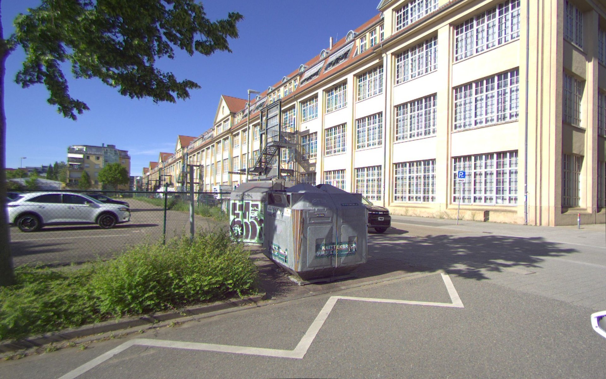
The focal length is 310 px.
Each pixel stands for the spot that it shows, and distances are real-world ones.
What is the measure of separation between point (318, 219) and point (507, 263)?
505 centimetres

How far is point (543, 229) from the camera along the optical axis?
1568cm

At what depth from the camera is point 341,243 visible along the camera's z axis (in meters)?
5.37

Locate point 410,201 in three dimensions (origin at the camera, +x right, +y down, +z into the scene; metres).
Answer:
(9.20, 0.81, 27.29)

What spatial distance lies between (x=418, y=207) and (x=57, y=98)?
25544 mm

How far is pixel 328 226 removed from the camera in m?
5.20

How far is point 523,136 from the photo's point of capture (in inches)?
765

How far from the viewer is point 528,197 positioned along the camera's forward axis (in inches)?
761

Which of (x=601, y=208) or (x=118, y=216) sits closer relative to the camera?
(x=118, y=216)

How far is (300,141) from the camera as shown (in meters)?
45.2

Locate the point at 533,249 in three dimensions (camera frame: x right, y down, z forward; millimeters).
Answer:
(7042, 1724, 9572)

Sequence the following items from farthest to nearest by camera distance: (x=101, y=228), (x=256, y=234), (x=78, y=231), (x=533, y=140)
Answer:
1. (x=533, y=140)
2. (x=101, y=228)
3. (x=78, y=231)
4. (x=256, y=234)

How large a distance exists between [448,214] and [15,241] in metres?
24.5

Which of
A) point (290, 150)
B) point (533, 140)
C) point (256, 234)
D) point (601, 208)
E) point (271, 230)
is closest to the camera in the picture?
point (271, 230)

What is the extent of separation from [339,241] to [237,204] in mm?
4700

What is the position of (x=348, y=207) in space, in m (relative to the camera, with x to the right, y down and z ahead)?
(0.76, 0.26, 5.44)

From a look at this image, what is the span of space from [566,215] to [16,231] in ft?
96.4

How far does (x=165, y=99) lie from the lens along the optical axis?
172 inches

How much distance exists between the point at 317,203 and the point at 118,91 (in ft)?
10.6

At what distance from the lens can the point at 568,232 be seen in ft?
48.1

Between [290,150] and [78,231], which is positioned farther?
[290,150]

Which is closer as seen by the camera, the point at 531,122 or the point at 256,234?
the point at 256,234

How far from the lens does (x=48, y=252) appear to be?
25.9ft
